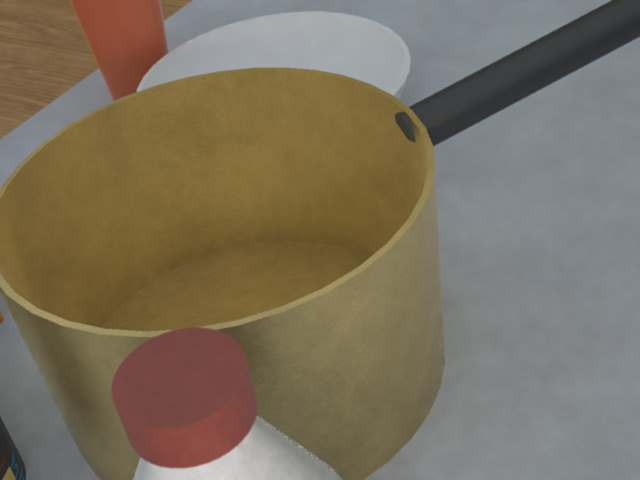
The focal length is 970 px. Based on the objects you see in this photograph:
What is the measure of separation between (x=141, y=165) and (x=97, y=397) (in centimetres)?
16.8

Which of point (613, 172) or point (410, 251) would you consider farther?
point (613, 172)

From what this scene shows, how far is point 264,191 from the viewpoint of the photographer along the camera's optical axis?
549 millimetres

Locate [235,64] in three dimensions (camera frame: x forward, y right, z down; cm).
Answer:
(71.4, -6.2, -12.9)

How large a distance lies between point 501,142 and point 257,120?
18.3 cm

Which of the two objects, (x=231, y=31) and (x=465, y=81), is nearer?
(x=465, y=81)

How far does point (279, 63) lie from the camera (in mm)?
716

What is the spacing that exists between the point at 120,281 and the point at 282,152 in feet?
0.378

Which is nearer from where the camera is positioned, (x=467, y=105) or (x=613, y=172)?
(x=467, y=105)

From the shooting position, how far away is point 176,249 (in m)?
0.558

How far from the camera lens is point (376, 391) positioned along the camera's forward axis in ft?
1.332

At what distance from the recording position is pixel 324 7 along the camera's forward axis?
82.3 centimetres

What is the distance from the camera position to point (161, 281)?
0.556 meters

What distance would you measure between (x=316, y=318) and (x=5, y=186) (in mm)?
176

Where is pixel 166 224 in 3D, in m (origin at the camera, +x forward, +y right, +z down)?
(0.547, -0.086, -0.009)

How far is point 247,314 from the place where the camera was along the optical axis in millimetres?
523

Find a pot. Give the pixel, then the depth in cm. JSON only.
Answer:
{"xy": [257, 237], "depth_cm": 56.9}

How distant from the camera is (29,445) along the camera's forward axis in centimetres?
47.6
